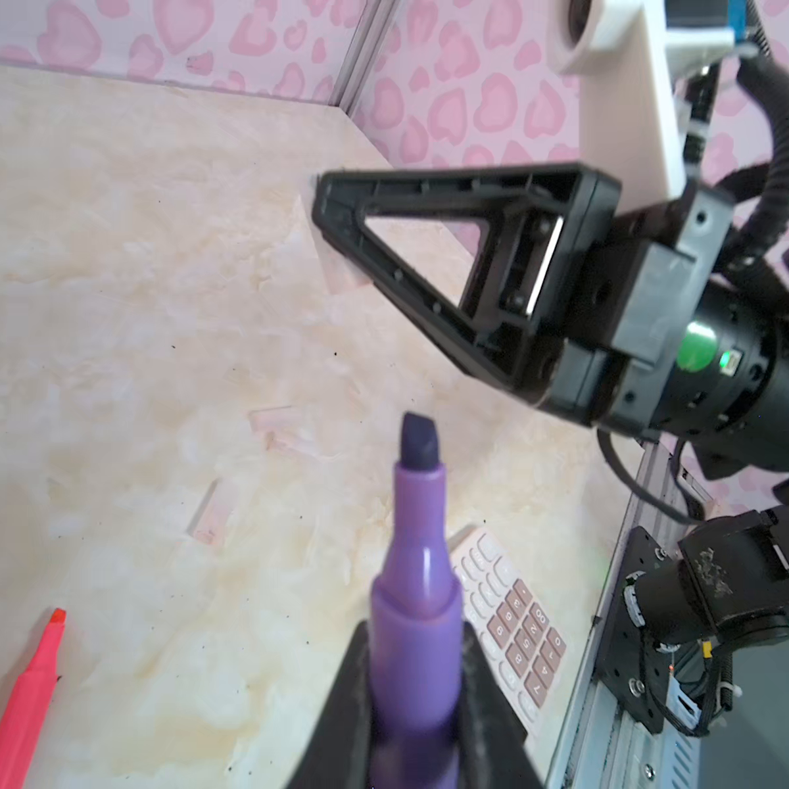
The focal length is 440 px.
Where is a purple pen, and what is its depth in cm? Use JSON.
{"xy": [417, 593], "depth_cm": 6.4}
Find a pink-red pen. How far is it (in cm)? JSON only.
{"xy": [22, 724], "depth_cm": 18.7}
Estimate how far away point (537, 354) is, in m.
0.131
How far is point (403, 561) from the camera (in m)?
0.064
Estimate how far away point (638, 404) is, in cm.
11.9
